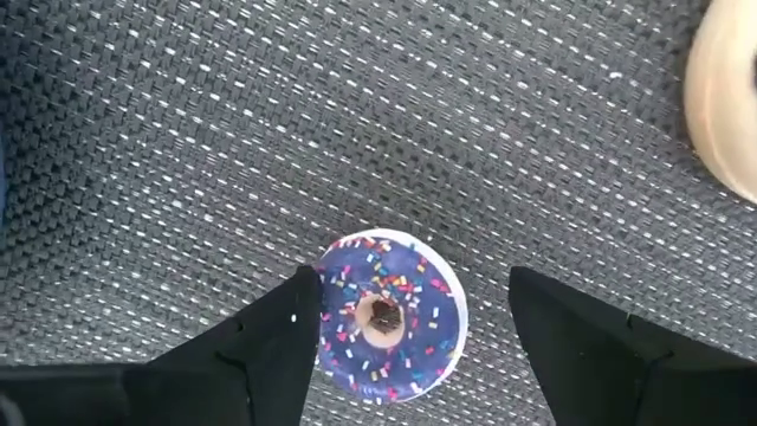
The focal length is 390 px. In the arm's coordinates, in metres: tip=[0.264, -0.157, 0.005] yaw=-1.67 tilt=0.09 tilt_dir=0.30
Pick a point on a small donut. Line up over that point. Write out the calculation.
Small donut: at (395, 309)
Going straight down, the gripper lands at: (419, 284)
Error right in the image ≈ -0.007 m
Error up in the image ≈ -0.003 m
Image right, in the arm's axes = (cos(yaw), sin(yaw)) = (cos(-1.67), sin(-1.67)) = (-0.099, -0.995)
Image up, in the arm's axes = (-sin(yaw), cos(yaw)) = (0.995, -0.099)
Move = error right × image right + error up × image up = -0.007 × (-0.099, -0.995) + (-0.003) × (0.995, -0.099) = (-0.002, 0.007) m
Target = tip + move = (0.264, -0.157) + (-0.002, 0.007) = (0.262, -0.150) m
Length of the move = √((-0.002)² + 0.007²) = 0.007 m
Lined up already (within 0.02 m)? 0.007 < 0.02, so yes
